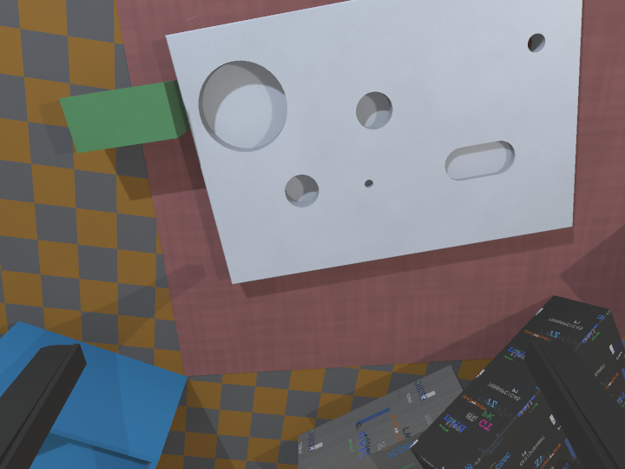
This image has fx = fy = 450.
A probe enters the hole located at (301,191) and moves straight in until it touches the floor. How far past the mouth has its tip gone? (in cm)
1.0 cm
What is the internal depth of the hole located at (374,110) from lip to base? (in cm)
0.8 cm
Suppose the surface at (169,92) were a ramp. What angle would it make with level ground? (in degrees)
89°
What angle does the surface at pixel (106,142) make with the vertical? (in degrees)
90°
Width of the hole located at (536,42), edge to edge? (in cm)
0.8 cm
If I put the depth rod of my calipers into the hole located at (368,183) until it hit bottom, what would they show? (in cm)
0.6 cm
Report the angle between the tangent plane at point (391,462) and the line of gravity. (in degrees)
90°
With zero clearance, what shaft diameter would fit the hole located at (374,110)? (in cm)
1.6 cm
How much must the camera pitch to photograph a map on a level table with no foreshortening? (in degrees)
22°
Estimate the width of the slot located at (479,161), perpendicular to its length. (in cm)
1.6 cm
